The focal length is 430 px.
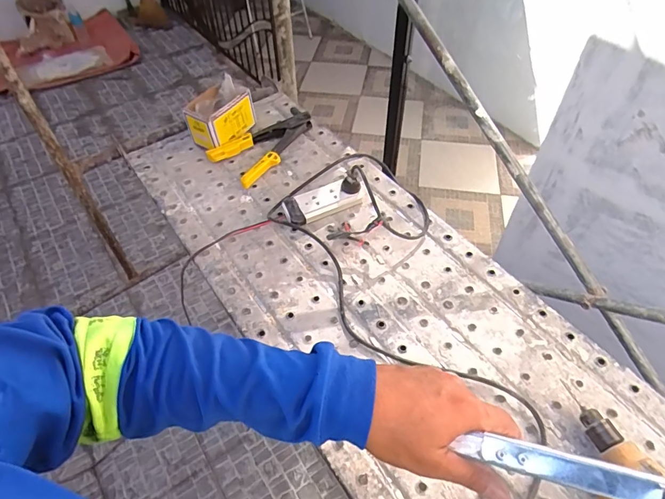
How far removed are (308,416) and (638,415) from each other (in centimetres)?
52.3

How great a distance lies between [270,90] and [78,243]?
148.0cm

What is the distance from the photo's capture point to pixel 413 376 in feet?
1.044

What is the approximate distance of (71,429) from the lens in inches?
11.81

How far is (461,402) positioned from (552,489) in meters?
0.334

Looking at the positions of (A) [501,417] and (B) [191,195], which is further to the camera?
(B) [191,195]

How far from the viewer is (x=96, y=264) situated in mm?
2018

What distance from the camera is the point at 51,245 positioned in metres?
2.057

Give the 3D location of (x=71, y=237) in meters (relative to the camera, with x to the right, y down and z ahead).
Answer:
(-1.306, -0.060, 2.128)

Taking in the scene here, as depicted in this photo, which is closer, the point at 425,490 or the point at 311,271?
the point at 425,490

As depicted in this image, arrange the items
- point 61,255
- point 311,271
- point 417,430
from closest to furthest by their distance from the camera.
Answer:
point 417,430, point 311,271, point 61,255

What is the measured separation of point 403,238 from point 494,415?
48.8 cm

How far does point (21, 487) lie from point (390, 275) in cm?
59.4

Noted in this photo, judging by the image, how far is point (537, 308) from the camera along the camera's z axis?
67.5 cm

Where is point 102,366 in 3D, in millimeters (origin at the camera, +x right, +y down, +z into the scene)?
(-171, 87, 315)

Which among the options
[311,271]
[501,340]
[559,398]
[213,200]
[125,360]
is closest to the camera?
[125,360]

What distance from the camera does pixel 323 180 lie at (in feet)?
2.925

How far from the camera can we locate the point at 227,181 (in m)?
0.914

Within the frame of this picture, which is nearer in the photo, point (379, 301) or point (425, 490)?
point (425, 490)

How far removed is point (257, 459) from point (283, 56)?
4.107 feet

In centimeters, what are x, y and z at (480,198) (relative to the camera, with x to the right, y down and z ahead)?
(77.4, -26.6, 222.5)

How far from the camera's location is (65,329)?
0.313 meters

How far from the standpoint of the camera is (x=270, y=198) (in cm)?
88.1
